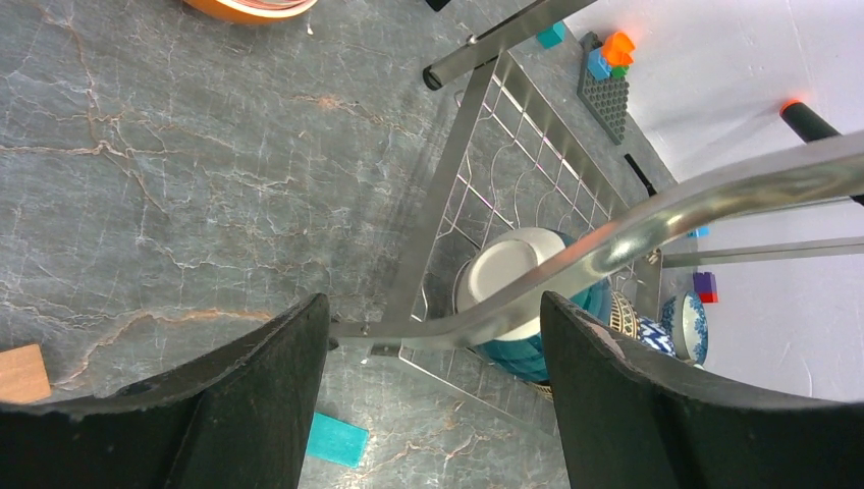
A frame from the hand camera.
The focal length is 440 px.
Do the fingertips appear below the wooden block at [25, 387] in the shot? no
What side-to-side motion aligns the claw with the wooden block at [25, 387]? left by 176 mm
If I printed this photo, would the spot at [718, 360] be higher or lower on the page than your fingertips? lower
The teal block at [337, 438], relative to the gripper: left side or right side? left
